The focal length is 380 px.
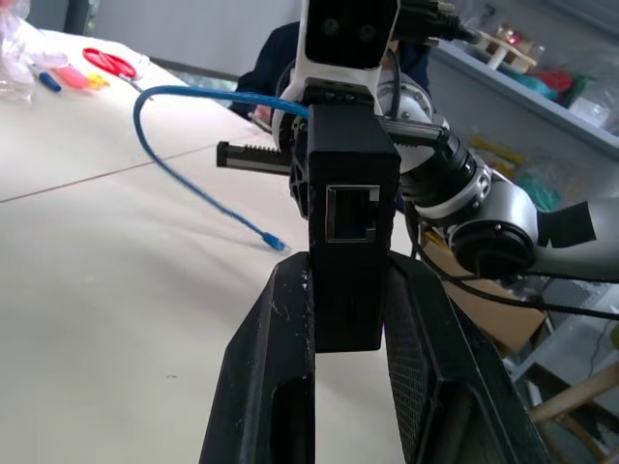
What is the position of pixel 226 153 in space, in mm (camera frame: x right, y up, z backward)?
(-45, 43, -207)

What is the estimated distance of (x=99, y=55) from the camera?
623 millimetres

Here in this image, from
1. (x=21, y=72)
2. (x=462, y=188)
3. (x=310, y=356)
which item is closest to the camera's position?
(x=310, y=356)

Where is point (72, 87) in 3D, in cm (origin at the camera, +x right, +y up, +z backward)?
(-30.8, 18.7, -48.7)

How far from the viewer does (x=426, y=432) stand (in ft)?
0.206

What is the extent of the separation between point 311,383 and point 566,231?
1.040 feet

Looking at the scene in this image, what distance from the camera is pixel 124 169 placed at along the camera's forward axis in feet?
1.311

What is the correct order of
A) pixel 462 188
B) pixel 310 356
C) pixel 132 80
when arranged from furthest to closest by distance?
pixel 132 80 → pixel 462 188 → pixel 310 356

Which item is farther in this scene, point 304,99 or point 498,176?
point 498,176

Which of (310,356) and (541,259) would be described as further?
(541,259)

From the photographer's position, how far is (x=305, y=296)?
75 millimetres

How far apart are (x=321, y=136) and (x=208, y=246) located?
28.9cm

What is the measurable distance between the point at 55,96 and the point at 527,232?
1.711 feet

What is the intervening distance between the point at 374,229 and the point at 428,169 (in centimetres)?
21.4

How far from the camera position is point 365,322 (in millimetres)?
98

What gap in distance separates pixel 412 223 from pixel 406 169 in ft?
0.178

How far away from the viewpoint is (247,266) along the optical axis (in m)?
0.368

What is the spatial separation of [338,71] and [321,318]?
0.134m

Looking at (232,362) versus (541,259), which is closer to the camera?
(232,362)

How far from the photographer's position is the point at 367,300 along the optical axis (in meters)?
0.096

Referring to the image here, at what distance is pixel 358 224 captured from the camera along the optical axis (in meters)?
0.090

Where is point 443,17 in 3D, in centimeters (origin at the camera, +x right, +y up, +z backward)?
(7.6, 12.3, -21.6)

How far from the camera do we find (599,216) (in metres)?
0.295
